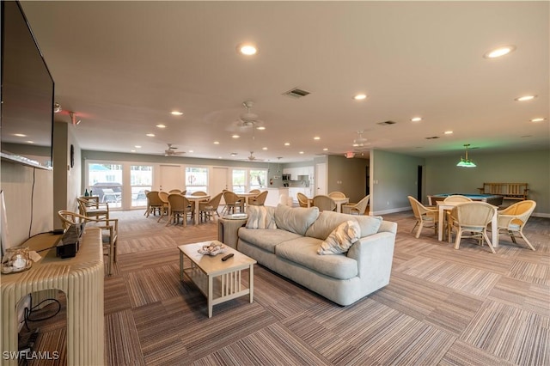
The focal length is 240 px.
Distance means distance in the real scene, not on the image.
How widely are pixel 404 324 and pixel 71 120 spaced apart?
5.74 metres

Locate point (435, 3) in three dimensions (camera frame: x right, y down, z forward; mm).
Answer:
(975, -1090, 1469)

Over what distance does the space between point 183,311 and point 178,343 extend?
18.1 inches

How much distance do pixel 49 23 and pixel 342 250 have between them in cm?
304

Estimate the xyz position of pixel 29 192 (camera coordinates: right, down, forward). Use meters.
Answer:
(-2.29, 0.08, 2.25)

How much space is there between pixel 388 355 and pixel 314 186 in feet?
32.3

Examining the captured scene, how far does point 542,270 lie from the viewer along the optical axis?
3326 millimetres

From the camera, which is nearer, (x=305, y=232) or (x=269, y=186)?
(x=305, y=232)

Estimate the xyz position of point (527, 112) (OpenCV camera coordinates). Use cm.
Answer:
(397, -110, 380)

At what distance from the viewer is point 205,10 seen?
5.07ft

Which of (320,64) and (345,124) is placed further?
(345,124)

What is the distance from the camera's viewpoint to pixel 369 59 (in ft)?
7.09

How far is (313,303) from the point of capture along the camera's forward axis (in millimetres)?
2426

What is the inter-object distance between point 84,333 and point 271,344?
1.21 metres

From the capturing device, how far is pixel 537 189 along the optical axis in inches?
333

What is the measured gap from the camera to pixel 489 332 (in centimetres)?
199

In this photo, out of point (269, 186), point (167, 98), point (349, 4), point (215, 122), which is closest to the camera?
point (349, 4)

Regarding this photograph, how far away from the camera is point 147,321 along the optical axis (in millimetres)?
2127

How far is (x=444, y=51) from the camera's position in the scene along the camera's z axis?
2006 millimetres

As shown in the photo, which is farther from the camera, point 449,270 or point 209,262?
point 449,270

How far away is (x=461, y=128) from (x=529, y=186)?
655 cm

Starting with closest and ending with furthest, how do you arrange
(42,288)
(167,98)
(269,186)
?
1. (42,288)
2. (167,98)
3. (269,186)

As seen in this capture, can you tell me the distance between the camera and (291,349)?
5.89 ft
